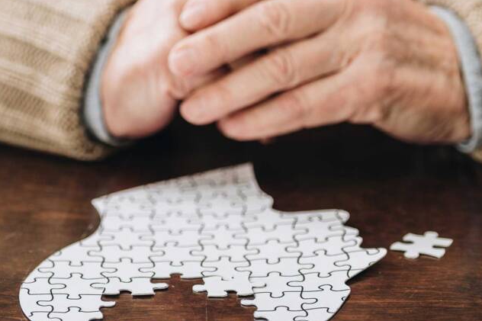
Question: Report the depth value at the sweater cuff at (29, 52).
[1] 38.0 cm
[2] 65.1 cm
Answer: [2]

Question: Depth estimate for the spot at pixel (126, 125), please.
[1] 42.0 cm
[2] 64.0 cm
Answer: [2]

Question: Check if the loose puzzle piece at (422, 245) is closer to camera than the grey shirt cuff at (470, 80).
[1] No
[2] Yes
Answer: [2]

